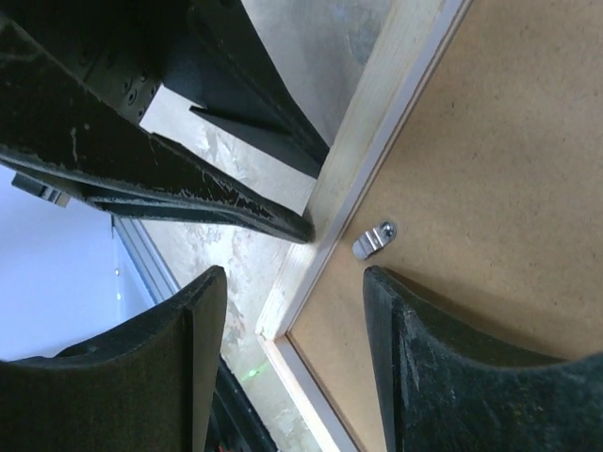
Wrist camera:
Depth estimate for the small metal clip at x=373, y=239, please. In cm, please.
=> 14.8 centimetres
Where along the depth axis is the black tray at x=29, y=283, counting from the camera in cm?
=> Not visible
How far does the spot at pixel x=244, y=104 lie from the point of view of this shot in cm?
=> 13.7 centimetres
